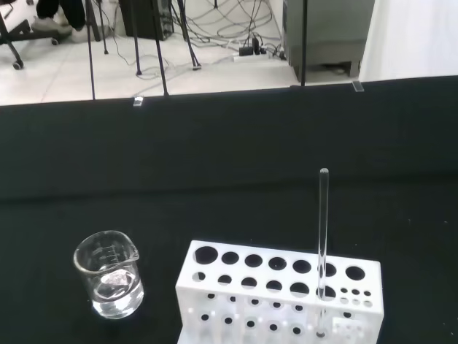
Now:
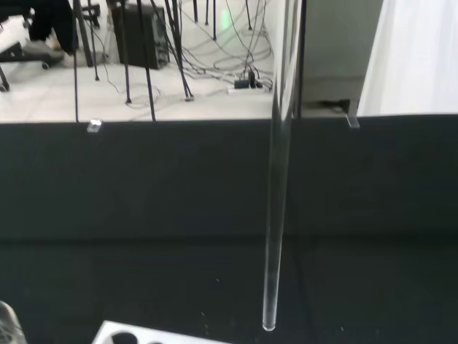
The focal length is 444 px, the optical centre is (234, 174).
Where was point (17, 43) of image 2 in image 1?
[25, 21]
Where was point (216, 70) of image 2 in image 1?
[220, 38]
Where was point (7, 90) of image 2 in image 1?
[21, 67]
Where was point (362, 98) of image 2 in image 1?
[363, 61]
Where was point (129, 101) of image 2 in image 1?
[139, 73]
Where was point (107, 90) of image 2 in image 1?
[117, 63]
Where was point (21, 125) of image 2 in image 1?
[76, 103]
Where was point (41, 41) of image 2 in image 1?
[49, 18]
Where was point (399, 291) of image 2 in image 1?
[398, 217]
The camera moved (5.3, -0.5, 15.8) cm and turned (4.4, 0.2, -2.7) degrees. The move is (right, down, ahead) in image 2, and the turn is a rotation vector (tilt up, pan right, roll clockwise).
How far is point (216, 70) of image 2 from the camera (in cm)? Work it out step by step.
In image 1: (220, 38)
Lens distortion: small
Without the rotation = (220, 38) rotated by (-4.4, -0.2, 2.7) degrees = (224, 74)
Parallax in x = 224 − 216 = 8 px, too small to triangulate
Depth by eye ≈ 302.6 cm
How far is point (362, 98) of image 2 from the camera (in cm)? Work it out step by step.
In image 1: (363, 61)
Lens distortion: small
Without the rotation = (363, 61) rotated by (-4.4, -0.2, 2.7) degrees = (364, 103)
Parallax in y = 103 − 98 = 5 px, too small to triangulate
Depth by eye ≈ 171.1 cm
